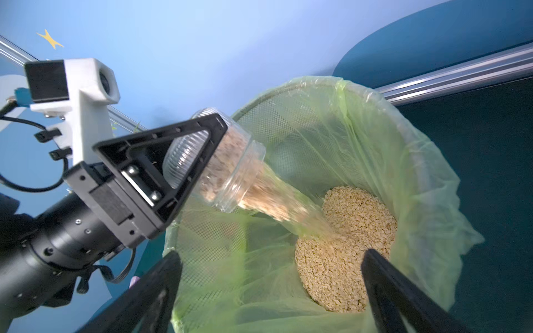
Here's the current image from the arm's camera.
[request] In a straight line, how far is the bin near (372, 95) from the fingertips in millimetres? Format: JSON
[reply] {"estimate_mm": 151}
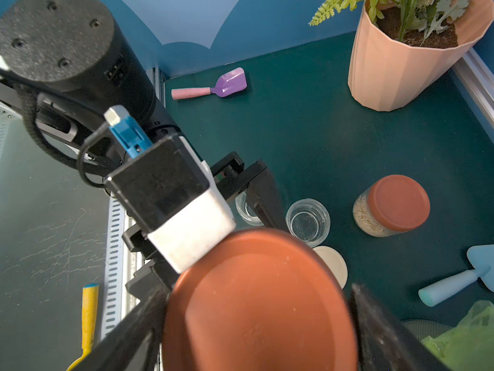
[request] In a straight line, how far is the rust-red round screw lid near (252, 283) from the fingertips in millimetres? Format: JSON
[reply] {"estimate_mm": 19}
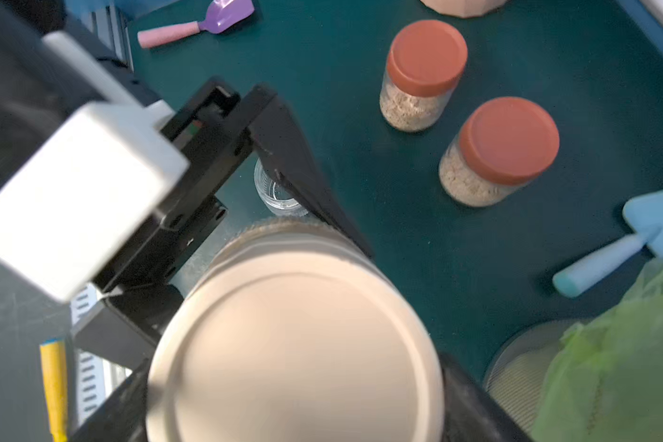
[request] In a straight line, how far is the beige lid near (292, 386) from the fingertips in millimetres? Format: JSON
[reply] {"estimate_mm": 12}
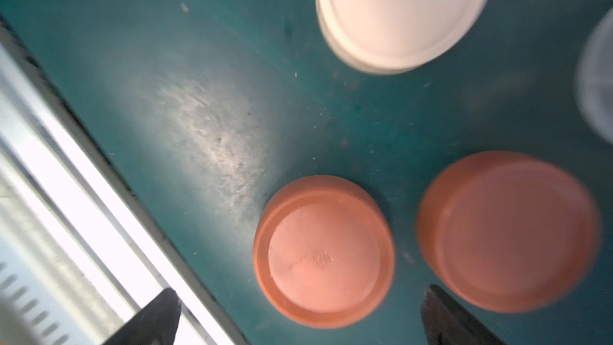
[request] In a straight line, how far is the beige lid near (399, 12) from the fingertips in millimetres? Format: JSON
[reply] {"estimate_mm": 128}
